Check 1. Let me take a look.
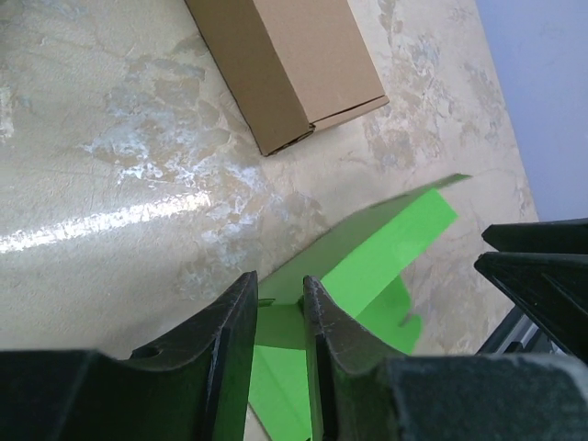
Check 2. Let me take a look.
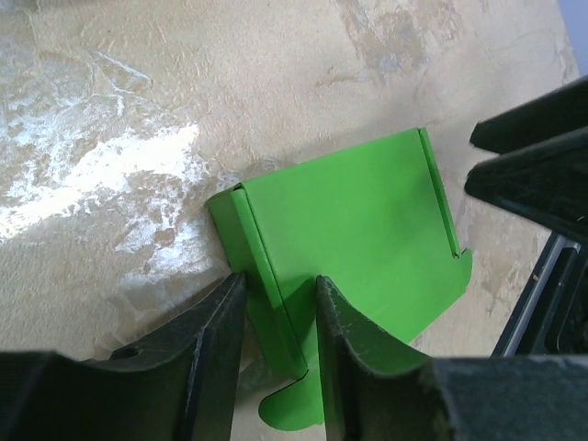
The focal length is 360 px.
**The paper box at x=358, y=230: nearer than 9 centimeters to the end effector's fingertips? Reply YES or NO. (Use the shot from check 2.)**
YES.

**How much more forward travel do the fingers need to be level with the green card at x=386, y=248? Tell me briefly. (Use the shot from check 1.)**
Around 3.1 centimeters to go.

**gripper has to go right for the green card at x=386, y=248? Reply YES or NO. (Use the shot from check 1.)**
YES.

